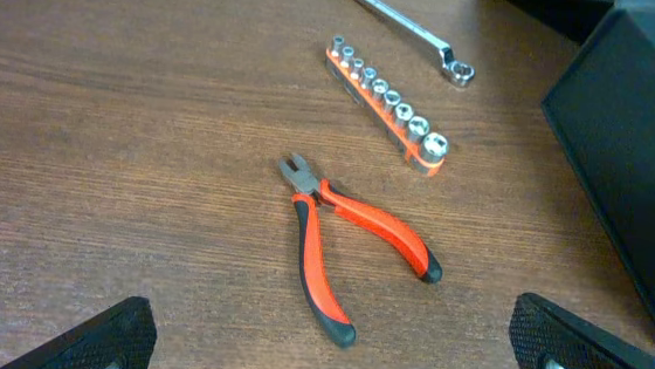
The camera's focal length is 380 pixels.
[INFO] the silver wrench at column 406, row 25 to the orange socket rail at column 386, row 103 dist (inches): 3.8
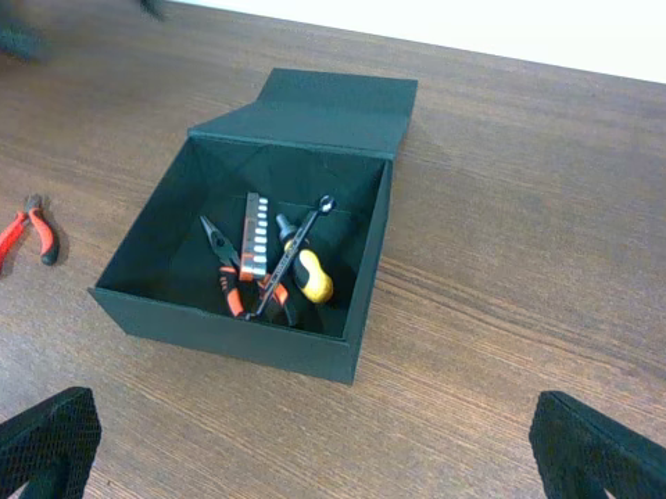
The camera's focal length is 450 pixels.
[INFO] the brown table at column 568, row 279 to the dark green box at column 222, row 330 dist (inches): 12.1
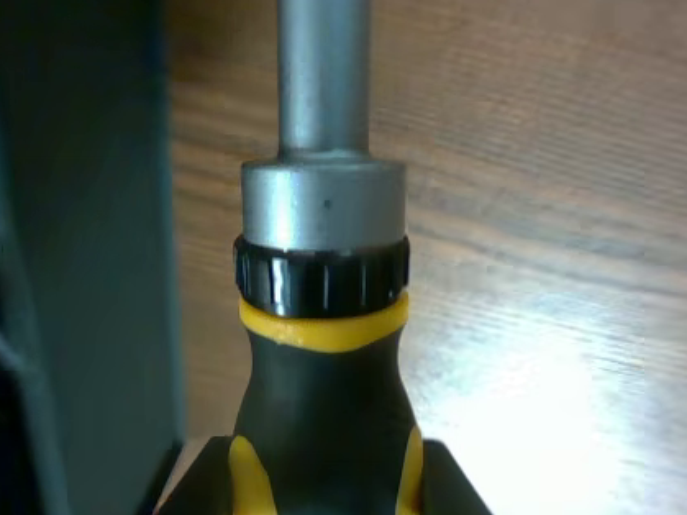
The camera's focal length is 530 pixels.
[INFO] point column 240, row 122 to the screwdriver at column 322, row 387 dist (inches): 4.8
